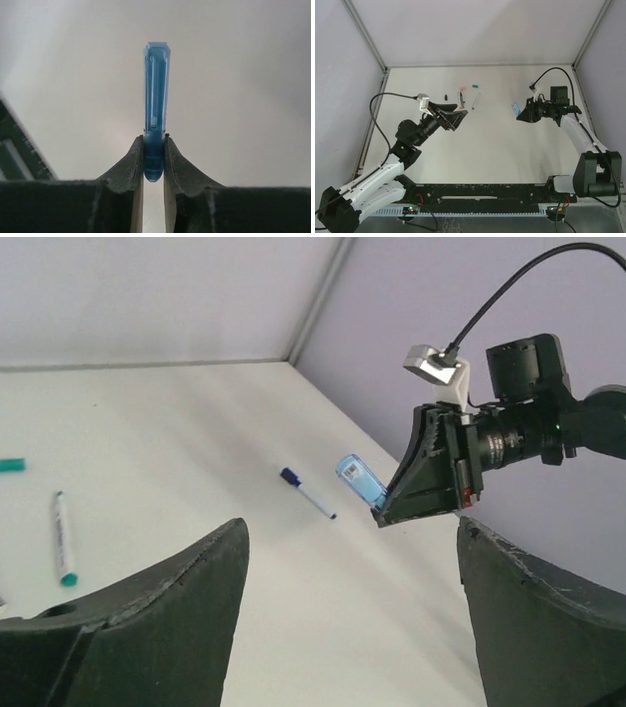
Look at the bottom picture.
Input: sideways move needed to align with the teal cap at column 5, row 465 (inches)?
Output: 13.7 in left.
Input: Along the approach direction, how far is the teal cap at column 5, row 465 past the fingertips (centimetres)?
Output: 19.7 cm.
